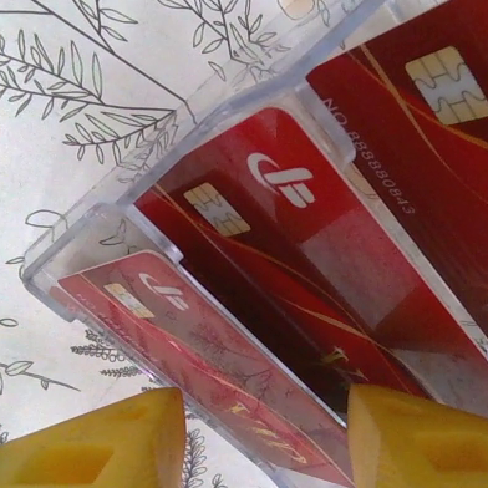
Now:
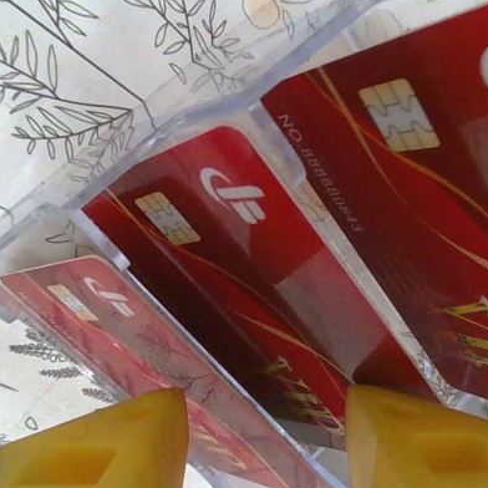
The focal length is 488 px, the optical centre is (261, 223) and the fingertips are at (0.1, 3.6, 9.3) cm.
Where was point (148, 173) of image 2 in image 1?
[195, 165]
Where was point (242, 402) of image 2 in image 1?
[300, 396]
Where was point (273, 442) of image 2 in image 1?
[333, 436]
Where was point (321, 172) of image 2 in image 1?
[369, 154]
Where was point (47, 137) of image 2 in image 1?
[96, 142]
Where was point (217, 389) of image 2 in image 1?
[272, 386]
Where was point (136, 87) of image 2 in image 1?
[177, 88]
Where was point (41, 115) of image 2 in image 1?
[89, 121]
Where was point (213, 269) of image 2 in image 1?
[264, 259]
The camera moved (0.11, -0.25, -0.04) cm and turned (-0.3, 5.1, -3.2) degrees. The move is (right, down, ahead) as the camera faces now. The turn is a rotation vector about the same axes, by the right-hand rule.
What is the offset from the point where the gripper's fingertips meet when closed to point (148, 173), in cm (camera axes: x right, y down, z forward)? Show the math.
Same point in image 1: (195, 165)
Lens distortion: small
With the camera's turn undone = (195, 165) rotated by (0.3, -5.1, 3.2) degrees = (154, 157)
Disparity in y = 157 - 173 = -16 px
Pixels from centre = 157 - 223 = -66 px
Depth = (focal length · move down - pixels from centre · move ahead) / disparity = (488 · (-0.25) - (-66) · (-0.04)) / (-16) = (-122 - 2.64) / (-16) = -124.64 / (-16) = 7.8 cm
Right of the camera = (x - centre x) · depth / focal length = (148 - 261) · 7.8 / 488 = -1.8 cm
Down from the camera = (y - centre y) · depth / focal length = (173 - 223) · 7.8 / 488 = -0.8 cm
Offset = (right, down, depth) - fingertips = (-1.8, -0.8, 7.8) - (0.1, 3.6, 9.3) = (-1.9, -4.4, -1.5) cm
Between the fingers? no
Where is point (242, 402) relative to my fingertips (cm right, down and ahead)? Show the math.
Same point in image 1: (300, 396)
Lens distortion: small
With the camera's turn undone = (300, 396) rotated by (0.3, -5.1, 3.2) degrees = (247, 393)
Disparity in y = 393 - 402 = -9 px, too small to triangulate
Depth ≈ 9.5 cm
Right of the camera = (x - centre x) · depth / focal length = (242 - 261) · 9.5 / 488 = -0.4 cm
Down from the camera = (y - centre y) · depth / focal length = (402 - 223) · 9.5 / 488 = 3.5 cm
Offset = (right, down, depth) - fingertips = (-0.4, 3.5, 9.5) - (0.1, 3.6, 9.3) = (-0.5, -0.1, 0.2) cm
Between the fingers? yes
